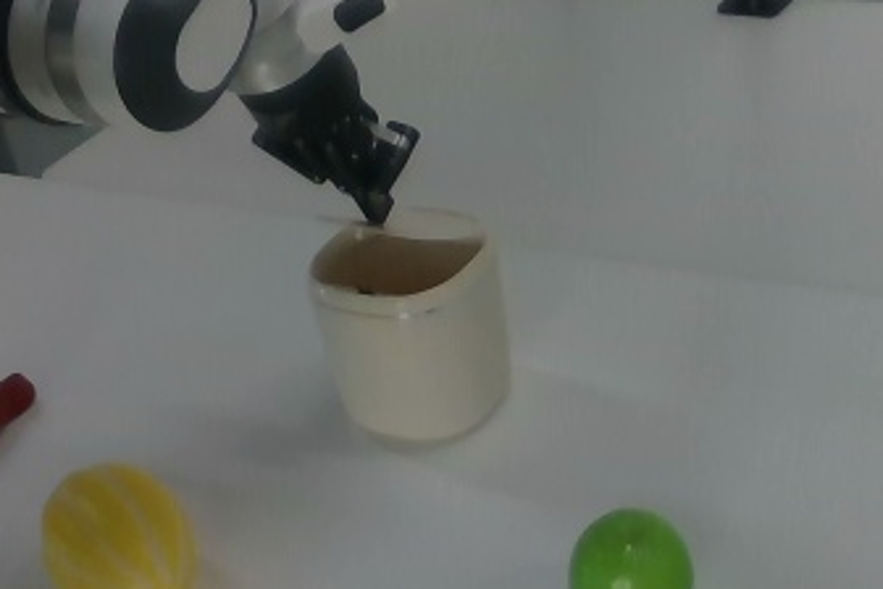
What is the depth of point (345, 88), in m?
1.024
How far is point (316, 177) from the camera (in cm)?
112.0
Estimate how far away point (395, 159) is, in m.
1.054
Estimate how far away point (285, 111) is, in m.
1.010
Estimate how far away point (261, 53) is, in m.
0.958
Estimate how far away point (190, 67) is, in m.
0.864
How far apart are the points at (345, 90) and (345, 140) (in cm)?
4.6
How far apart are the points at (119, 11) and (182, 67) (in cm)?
4.3
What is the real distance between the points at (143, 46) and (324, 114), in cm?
19.2
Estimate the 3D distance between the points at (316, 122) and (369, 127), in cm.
4.3
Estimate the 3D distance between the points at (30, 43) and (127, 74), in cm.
6.3
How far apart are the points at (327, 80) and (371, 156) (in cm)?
10.7
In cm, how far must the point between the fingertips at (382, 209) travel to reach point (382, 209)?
1.7
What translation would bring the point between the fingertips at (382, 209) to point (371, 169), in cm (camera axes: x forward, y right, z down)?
-4.8, -0.3, -2.4
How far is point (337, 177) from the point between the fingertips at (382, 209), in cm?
5.6
